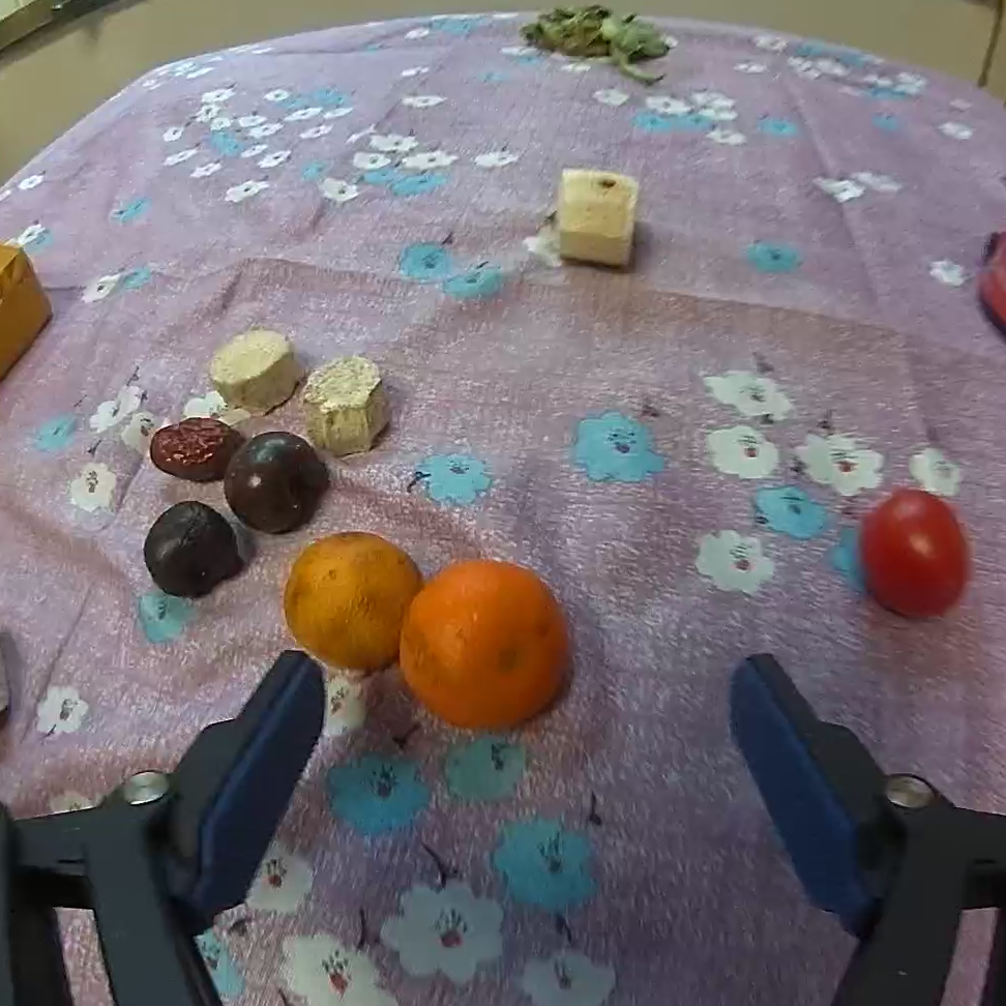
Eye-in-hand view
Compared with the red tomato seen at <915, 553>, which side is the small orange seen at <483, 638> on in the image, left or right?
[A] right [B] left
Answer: B
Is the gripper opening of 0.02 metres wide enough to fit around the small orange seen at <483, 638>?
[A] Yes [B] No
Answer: B
